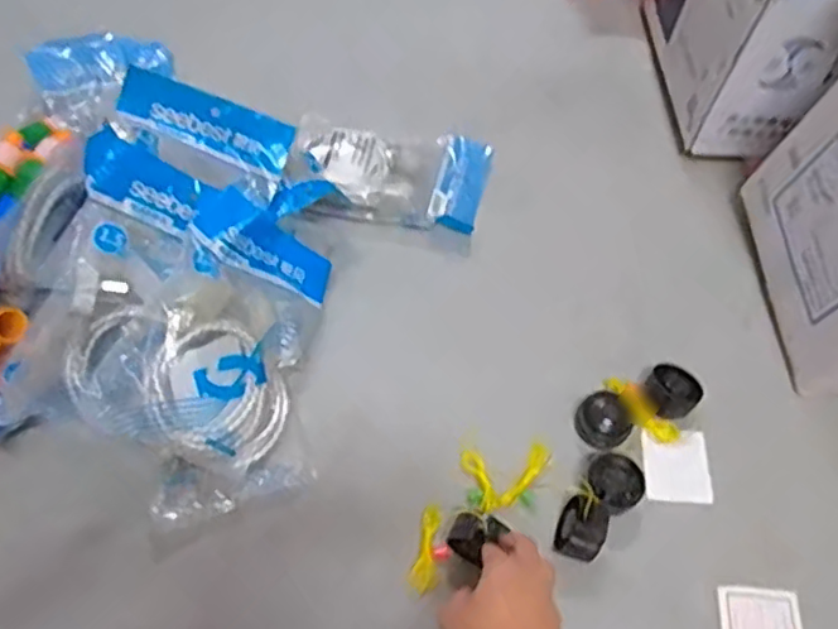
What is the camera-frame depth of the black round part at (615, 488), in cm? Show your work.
Edges: (615, 451), (615, 517)
Actual size across the view ≈ 5.7 cm
Size in pixels = 517 - 451 = 66 px
Focal length ≈ 740 px
Distance = focal length * actual size / size in pixels = 740 * 5.7 / 66 = 63.9 cm
